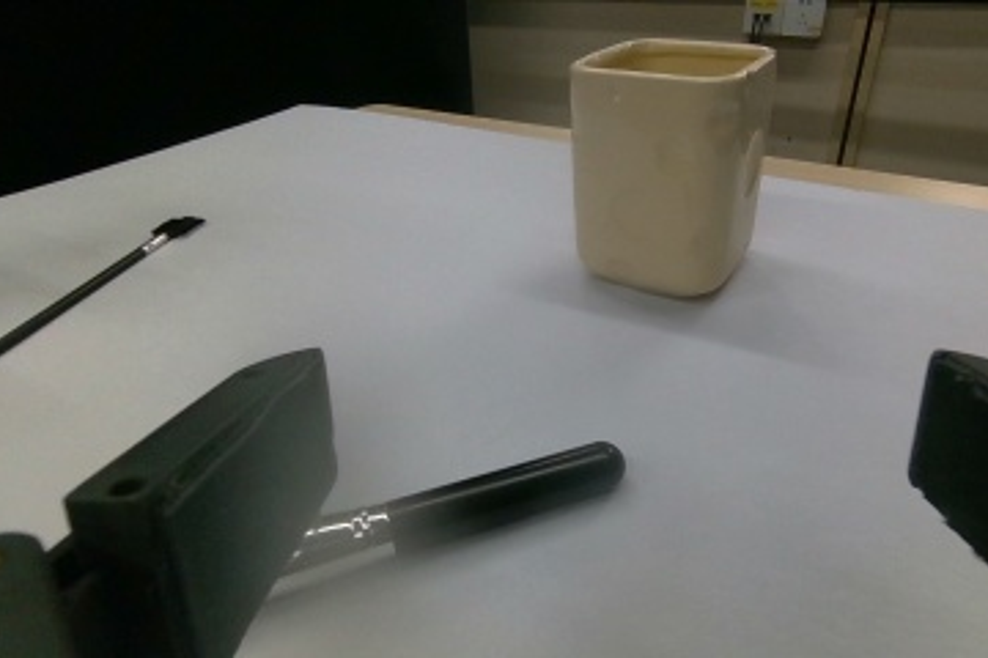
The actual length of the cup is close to 13.5 cm.
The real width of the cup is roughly 9.2 cm.
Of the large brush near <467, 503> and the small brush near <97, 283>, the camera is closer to the large brush.
